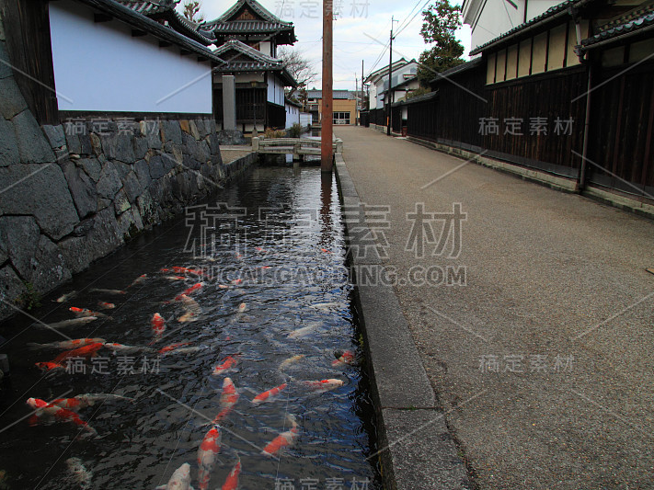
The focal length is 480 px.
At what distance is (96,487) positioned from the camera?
3105mm

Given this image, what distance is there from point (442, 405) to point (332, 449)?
2.84 ft

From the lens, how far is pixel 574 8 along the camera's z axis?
32.7ft

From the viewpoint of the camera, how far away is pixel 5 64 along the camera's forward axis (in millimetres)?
5817

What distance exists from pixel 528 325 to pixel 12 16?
7066 millimetres

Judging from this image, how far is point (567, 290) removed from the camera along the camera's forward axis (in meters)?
5.20

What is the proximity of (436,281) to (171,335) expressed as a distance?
3053 millimetres

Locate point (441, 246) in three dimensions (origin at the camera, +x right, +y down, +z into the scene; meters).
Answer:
(1.68, 0.03, 7.03)

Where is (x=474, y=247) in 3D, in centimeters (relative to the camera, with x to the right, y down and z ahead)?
(217, 4, 704)

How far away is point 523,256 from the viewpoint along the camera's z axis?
653 cm

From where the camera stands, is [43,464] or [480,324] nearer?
[43,464]

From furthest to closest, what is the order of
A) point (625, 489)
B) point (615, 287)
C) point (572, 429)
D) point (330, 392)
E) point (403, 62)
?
point (403, 62) → point (615, 287) → point (330, 392) → point (572, 429) → point (625, 489)

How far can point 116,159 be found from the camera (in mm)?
8685

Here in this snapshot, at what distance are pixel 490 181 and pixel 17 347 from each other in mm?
12432

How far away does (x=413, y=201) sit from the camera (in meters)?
10.8

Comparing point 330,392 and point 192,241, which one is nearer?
point 330,392

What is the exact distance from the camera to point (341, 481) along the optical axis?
311cm

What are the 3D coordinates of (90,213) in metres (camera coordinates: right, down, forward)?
(-3.74, -0.49, 7.48)

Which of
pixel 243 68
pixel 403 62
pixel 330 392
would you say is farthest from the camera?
pixel 403 62

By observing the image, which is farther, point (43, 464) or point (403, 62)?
point (403, 62)

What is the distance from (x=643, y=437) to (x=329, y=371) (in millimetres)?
2412

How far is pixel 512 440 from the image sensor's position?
282cm

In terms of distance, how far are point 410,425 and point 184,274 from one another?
190 inches
